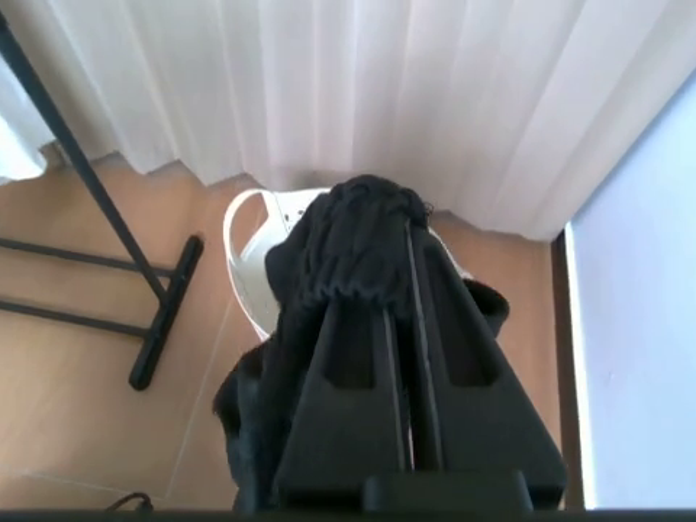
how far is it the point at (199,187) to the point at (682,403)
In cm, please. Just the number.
122.6

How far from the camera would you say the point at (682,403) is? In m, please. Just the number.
0.721

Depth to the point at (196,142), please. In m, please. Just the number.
1.200

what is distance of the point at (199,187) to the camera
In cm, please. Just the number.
137.6

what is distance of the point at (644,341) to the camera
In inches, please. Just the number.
33.3

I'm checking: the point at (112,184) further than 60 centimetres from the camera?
yes

